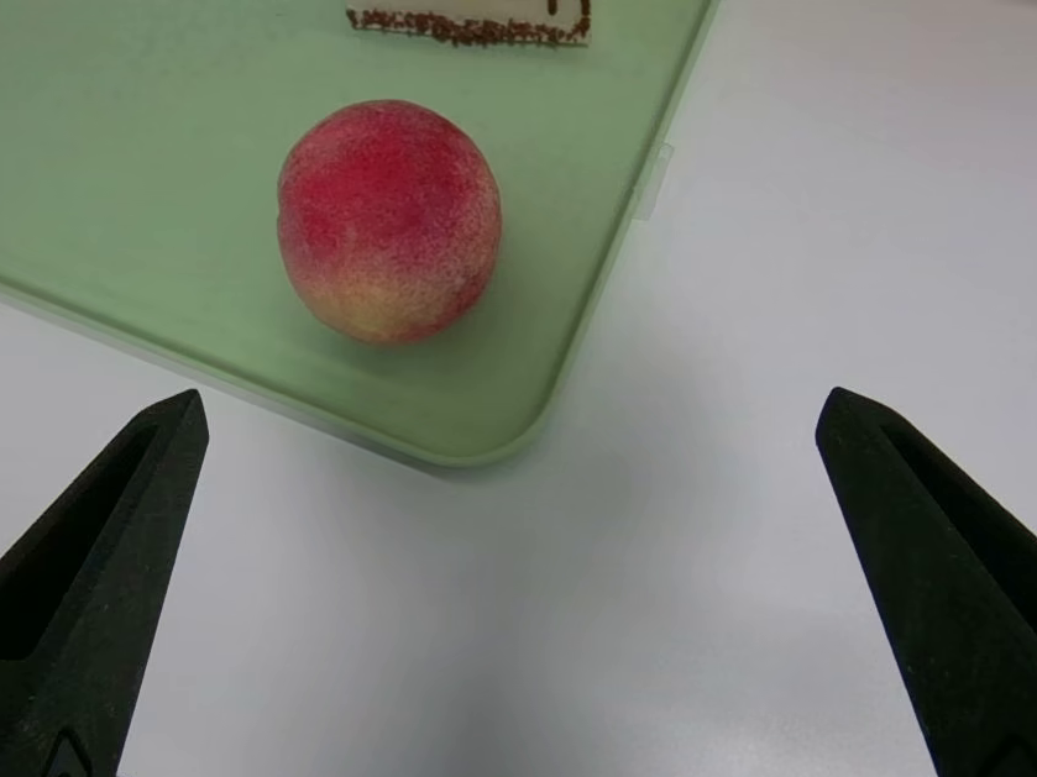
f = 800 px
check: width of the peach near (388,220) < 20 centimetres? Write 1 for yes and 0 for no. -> 1
